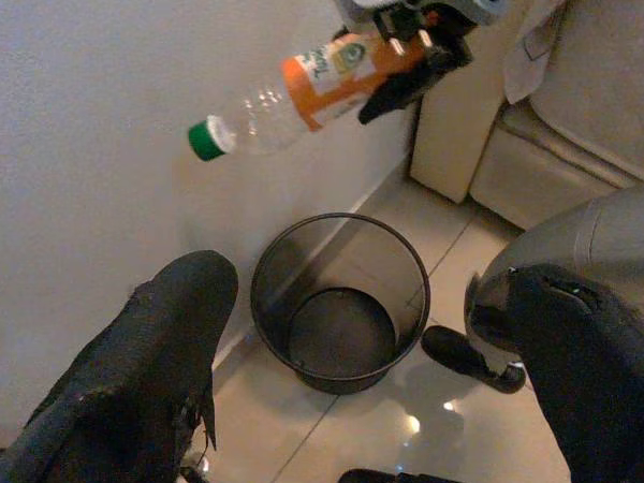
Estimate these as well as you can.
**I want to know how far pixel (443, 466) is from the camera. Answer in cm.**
72.0 centimeters

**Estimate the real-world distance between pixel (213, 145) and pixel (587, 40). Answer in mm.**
511 millimeters

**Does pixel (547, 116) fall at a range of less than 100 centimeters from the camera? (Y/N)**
Y

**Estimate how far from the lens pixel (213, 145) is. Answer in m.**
0.339 meters

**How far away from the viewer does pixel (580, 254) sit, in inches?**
12.7 inches

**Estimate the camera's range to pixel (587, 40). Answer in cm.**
55.1 centimeters

